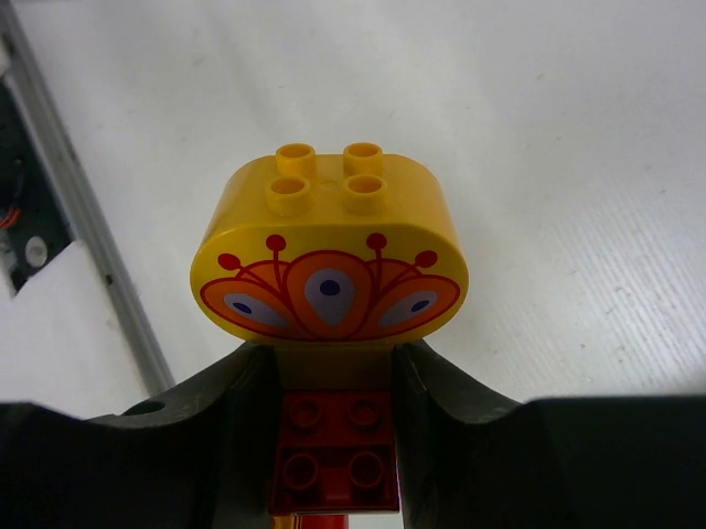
Prompt: Q: distance between the spot at pixel column 177, row 206 and the spot at pixel column 120, row 355 in cm?
Response: I get 15.2 cm.

Prompt: For the spot at pixel column 254, row 303 and the spot at pixel column 690, row 129, whose distance to the camera is larger?
Response: I think the spot at pixel column 690, row 129.

Prompt: Tell me which of the spot at pixel column 120, row 355 and the spot at pixel column 685, row 154 is more distant from the lens.
Response: The spot at pixel column 120, row 355 lies farther out.

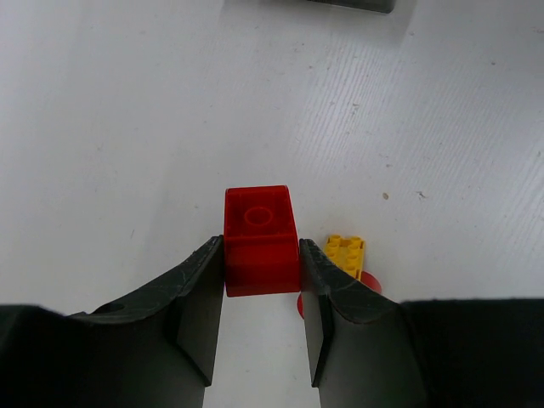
Prompt: Q: distance between the spot at pixel column 235, row 15 and the spot at pixel column 35, row 78 in cm?
Response: I get 24.7 cm.

Prompt: For the spot at pixel column 521, row 65 and the spot at pixel column 215, row 112, whose distance to the camera is larger?
Response: I think the spot at pixel column 215, row 112.

Prompt: Tell me which of the spot at pixel column 35, row 78 and the spot at pixel column 493, row 291 is more distant from the lens.
Response: The spot at pixel column 35, row 78 lies farther out.

